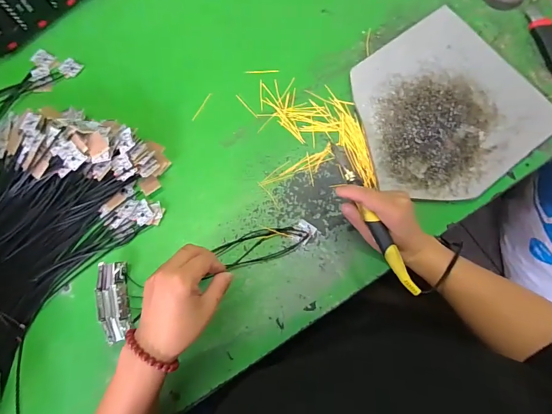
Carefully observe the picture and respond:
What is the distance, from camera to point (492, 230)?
1.16m

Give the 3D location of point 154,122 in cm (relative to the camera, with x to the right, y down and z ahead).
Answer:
(-18.4, -12.8, 52.4)

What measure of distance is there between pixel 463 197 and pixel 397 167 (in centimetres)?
9.6

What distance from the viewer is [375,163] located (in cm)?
49.2

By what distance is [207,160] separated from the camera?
50.7 cm

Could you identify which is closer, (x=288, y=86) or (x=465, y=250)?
(x=288, y=86)

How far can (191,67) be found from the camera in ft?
1.80

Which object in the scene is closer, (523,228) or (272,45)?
(272,45)

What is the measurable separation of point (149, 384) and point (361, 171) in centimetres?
37.0

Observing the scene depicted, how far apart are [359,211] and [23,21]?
0.57 metres

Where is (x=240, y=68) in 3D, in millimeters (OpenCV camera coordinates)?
(-56, -218, 545)

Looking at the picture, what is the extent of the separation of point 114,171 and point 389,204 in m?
0.36

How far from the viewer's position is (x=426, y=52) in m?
0.54

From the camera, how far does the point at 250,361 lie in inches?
17.17

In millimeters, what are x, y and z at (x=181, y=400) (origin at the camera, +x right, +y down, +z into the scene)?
(-116, 238, 426)

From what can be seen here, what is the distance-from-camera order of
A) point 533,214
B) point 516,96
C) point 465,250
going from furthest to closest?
point 465,250, point 533,214, point 516,96

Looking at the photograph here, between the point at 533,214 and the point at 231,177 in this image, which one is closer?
the point at 231,177

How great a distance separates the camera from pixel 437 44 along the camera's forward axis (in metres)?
0.54

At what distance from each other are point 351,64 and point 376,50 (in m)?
0.05

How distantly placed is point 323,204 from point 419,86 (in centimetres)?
23.2

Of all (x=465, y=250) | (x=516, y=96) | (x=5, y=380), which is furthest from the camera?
(x=465, y=250)

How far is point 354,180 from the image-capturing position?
429 mm

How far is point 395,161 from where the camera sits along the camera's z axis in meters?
0.49
